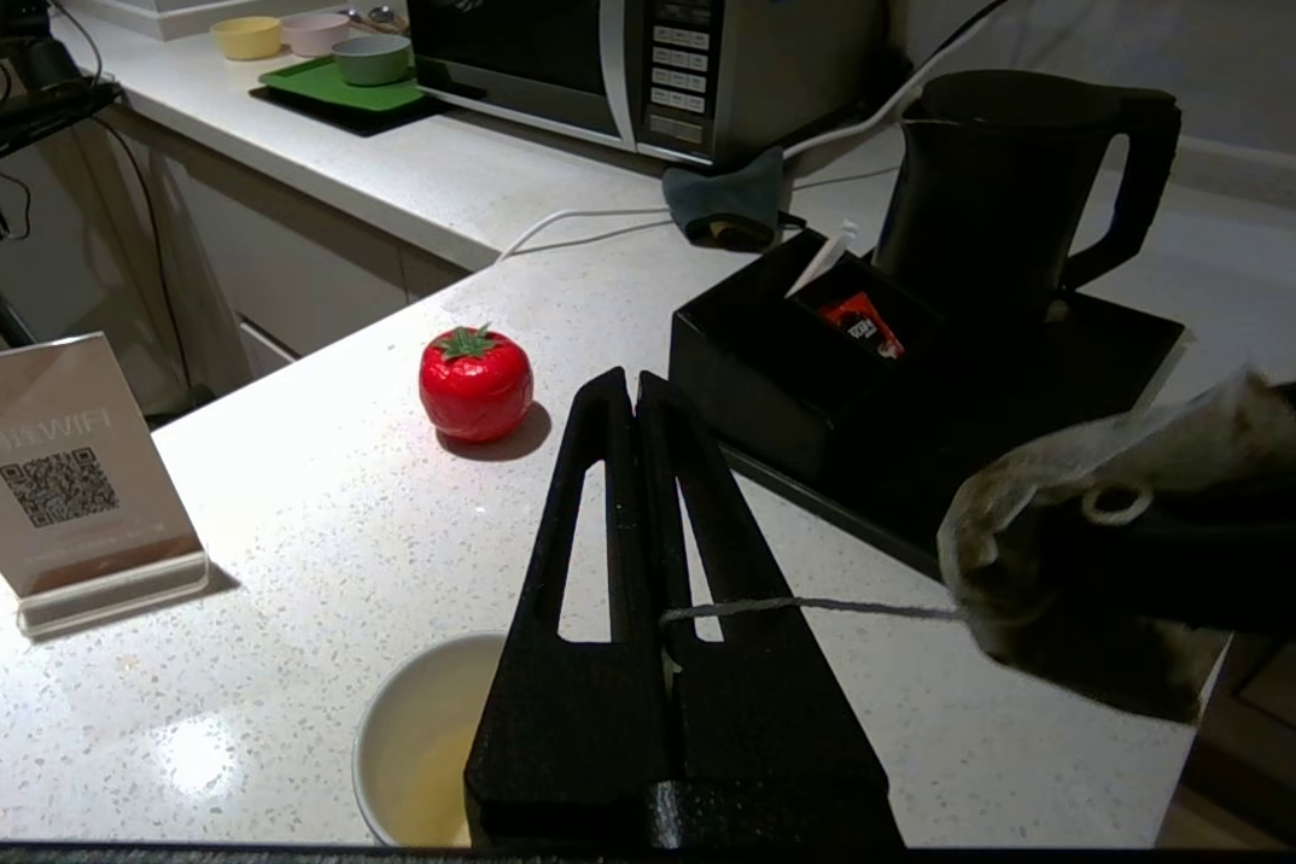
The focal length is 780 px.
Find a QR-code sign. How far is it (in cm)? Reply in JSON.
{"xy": [62, 488], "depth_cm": 40.6}
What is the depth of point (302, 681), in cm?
40.3
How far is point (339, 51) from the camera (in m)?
1.11
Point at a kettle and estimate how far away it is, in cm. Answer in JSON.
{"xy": [1011, 129], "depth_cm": 46.6}
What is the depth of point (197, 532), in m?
0.48
